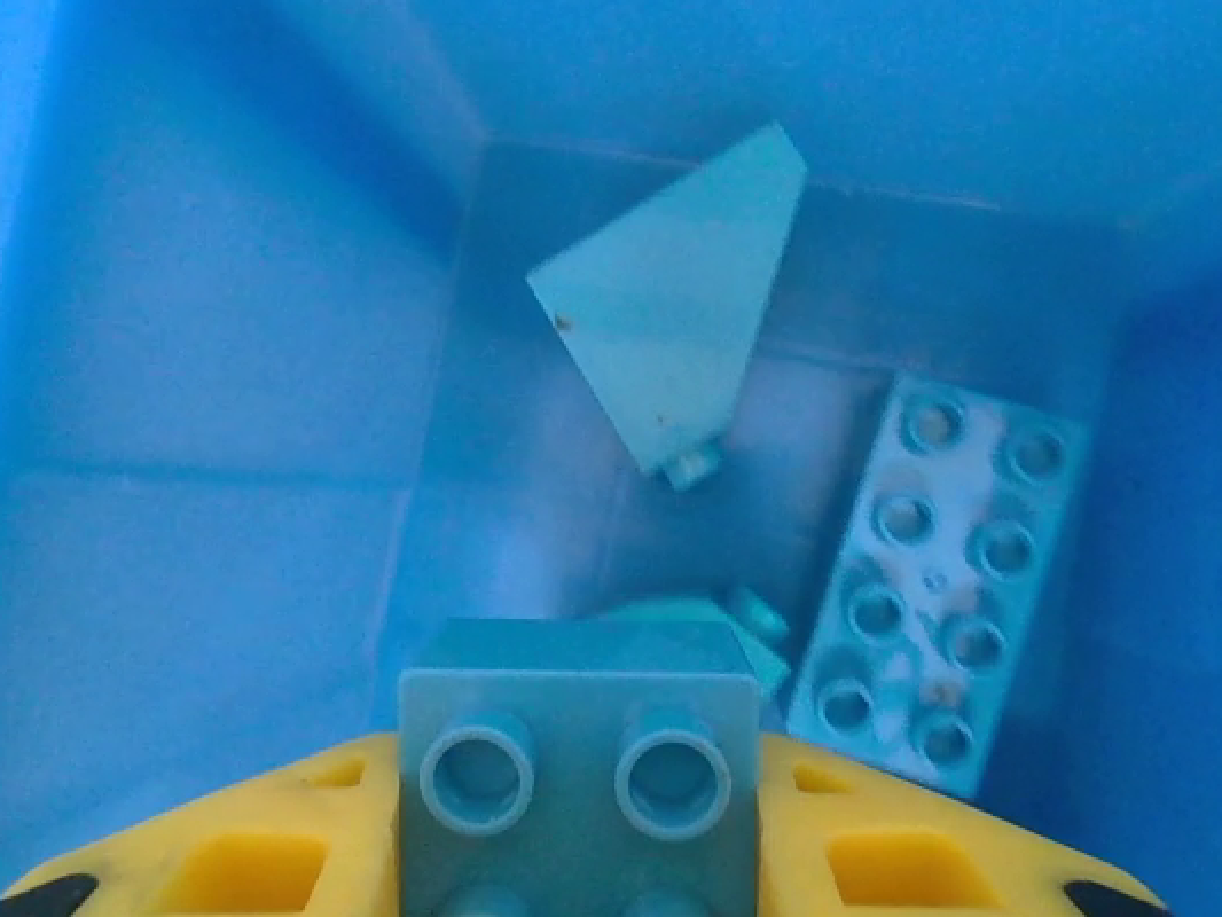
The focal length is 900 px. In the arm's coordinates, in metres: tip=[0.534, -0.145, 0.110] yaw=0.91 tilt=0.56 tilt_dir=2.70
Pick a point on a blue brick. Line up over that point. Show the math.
Blue brick: pixel (581, 753)
Going straight down, the gripper lands at: (576, 789)
Offset right in the picture ≈ 0.004 m
Offset up in the picture ≈ 0.009 m
Picture right, in the arm's axes = (cos(yaw), sin(yaw)) = (cos(0.91), sin(0.91)) = (0.614, 0.790)
Picture up, in the arm's axes = (-sin(yaw), cos(yaw)) = (-0.790, 0.614)
Move = offset right * picture right + offset up * picture up = 0.004 * (0.614, 0.790) + 0.009 * (-0.790, 0.614) = (-0.005, 0.009) m
Goal = tip + move = (0.534, -0.145) + (-0.005, 0.009) = (0.529, -0.136) m
Distance to move = sqrt((-0.005)^2 + 0.009^2) = 0.010 m
Lined up before moving (within 0.02 m)? 0.010 < 0.02, so yes
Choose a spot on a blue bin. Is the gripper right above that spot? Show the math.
Blue bin: pixel (235, 416)
Going straight down, the gripper lands at: (576, 789)
Offset right in the picture ≈ -0.045 m
Offset up in the picture ≈ 0.043 m
Picture right, in the arm's axes = (cos(yaw), sin(yaw)) = (cos(0.91), sin(0.91)) = (0.614, 0.790)
Picture up, in the arm's axes = (-sin(yaw), cos(yaw)) = (-0.790, 0.614)
Move = offset right * picture right + offset up * picture up = -0.045 * (0.614, 0.790) + 0.043 * (-0.790, 0.614) = (-0.062, -0.009) m
Goal = tip + move = (0.534, -0.145) + (-0.062, -0.009) = (0.472, -0.154) m
Distance to move = sqrt((-0.062)^2 + (-0.009)^2) = 0.063 m
Lined up (within 0.02 m)? 0.063 >= 0.02, so no
